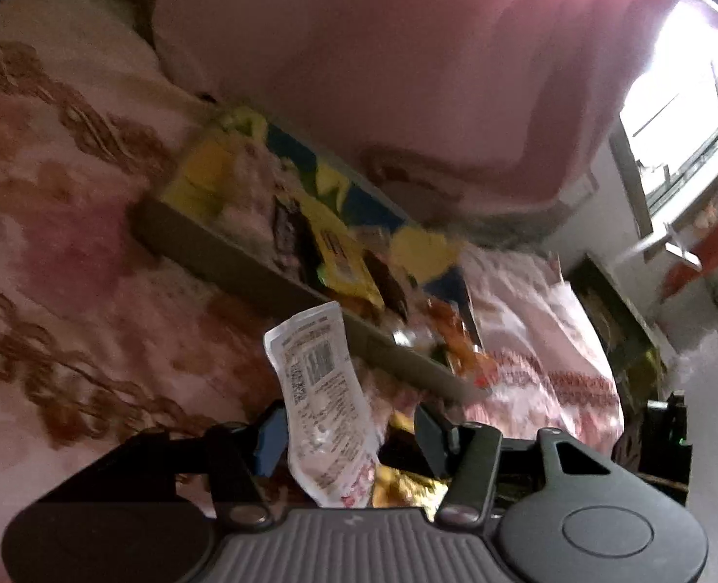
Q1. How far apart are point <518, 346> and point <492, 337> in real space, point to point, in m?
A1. Close to 0.054 m.

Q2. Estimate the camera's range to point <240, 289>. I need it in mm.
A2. 227 mm or so.

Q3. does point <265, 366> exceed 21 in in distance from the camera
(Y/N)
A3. N

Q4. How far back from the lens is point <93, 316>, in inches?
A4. About 5.5 in from the camera.

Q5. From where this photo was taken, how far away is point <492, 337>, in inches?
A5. Point <492, 337> sits about 18.9 in away.

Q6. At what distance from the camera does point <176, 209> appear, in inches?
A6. 7.2 in.

